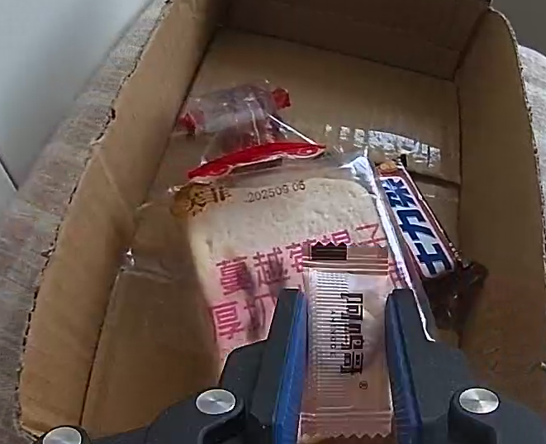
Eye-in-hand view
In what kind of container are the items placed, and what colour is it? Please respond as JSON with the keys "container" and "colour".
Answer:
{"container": "cardboard box", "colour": "brown"}
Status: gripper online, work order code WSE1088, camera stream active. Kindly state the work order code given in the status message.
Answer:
The work order code is WSE1088.
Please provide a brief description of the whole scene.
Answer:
A gripper with dark jaws is positioned around a small pink packet above an open cardboard box. Inside the box are bread in a clear wrapper, a chocolate bar in a brown, white and blue wrapper, and a clear and red wrapped item. The box rests on a greyish-beige fabric surface.
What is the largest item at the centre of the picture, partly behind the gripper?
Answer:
Bread in a clear wrapper
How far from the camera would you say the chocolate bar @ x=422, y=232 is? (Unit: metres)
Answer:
0.218 m
